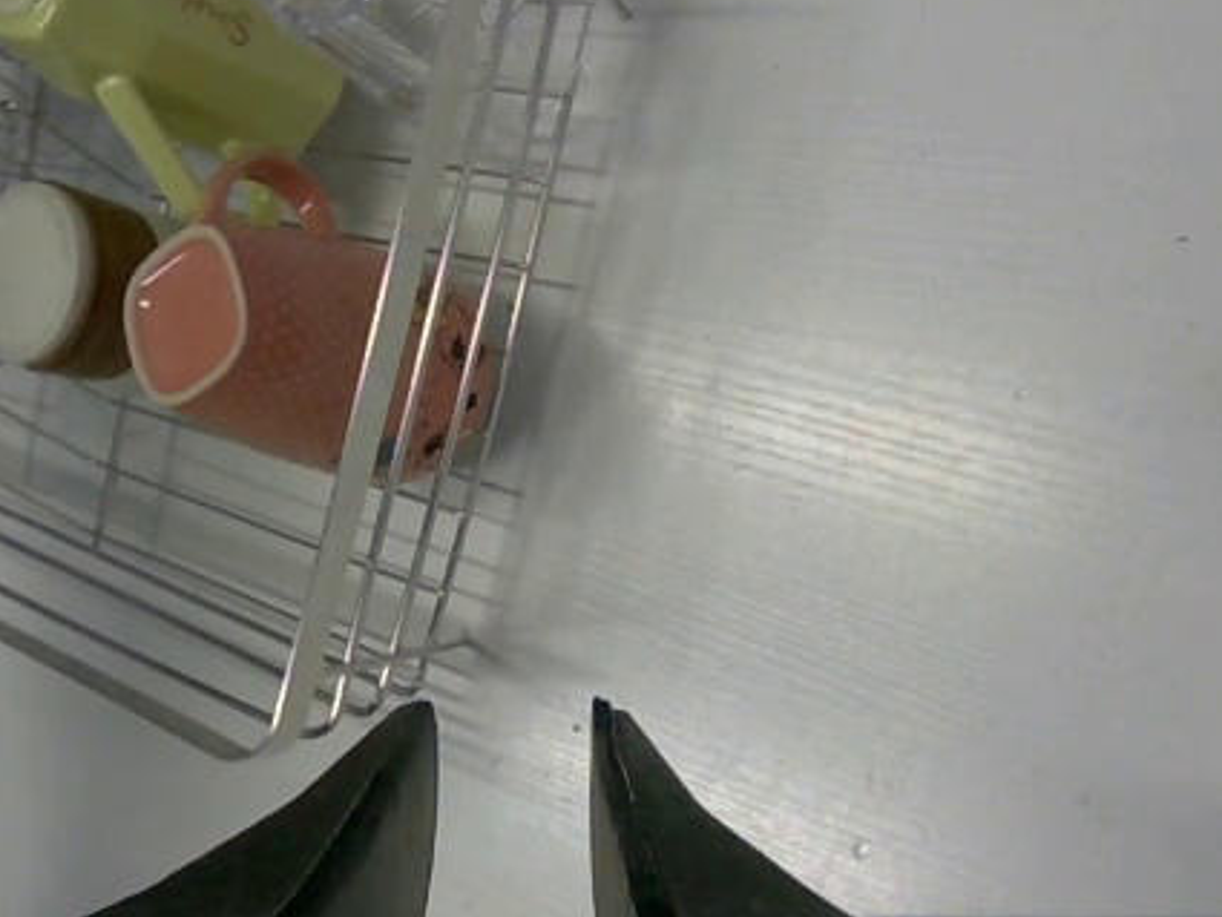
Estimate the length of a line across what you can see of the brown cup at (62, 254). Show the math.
Real span: about 6.4 cm
Opposite edges: (36, 370), (77, 191)
Span in pixels = sqrt((77 - 36)^2 + (370 - 191)^2) = 184 px
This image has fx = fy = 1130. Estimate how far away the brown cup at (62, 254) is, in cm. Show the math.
Depth = focal length * real span / span in pixels = 1130 * 6.4 / 184 = 39.3 cm
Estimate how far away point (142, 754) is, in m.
0.536
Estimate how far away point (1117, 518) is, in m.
0.316
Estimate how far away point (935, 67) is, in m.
0.342
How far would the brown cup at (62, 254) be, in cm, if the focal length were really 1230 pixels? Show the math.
Depth = focal length * real span / span in pixels = 1230 * 6.4 / 184 = 42.8 cm
